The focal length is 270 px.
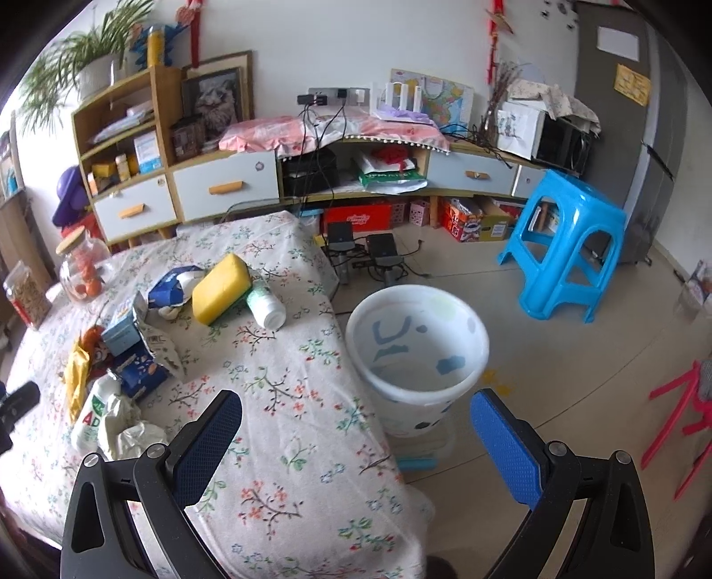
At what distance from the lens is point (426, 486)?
0.464m

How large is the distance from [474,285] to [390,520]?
87.1 cm

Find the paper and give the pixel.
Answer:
(127, 434)

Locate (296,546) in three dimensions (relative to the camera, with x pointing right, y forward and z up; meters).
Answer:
(-0.049, 0.157, -0.187)

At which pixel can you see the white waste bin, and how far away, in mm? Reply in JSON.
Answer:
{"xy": [416, 352], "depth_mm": 492}

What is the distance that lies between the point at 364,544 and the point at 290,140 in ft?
3.201

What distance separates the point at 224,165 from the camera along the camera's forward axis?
0.725 metres

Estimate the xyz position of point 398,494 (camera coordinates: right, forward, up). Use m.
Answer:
(0.035, 0.196, -0.154)

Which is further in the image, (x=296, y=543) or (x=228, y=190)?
(x=228, y=190)

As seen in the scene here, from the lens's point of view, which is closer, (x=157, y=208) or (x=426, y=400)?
(x=426, y=400)

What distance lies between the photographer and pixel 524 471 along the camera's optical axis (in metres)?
0.062

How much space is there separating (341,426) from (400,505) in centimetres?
9.2

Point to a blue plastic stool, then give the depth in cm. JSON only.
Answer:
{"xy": [568, 247], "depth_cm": 64.4}

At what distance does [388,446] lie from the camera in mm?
238

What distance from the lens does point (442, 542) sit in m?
0.376

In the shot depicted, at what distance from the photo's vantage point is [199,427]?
0.247ft

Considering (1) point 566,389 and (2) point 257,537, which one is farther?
(1) point 566,389

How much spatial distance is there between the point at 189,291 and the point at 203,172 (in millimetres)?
629

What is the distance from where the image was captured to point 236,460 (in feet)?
0.689

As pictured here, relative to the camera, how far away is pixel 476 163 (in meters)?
0.934
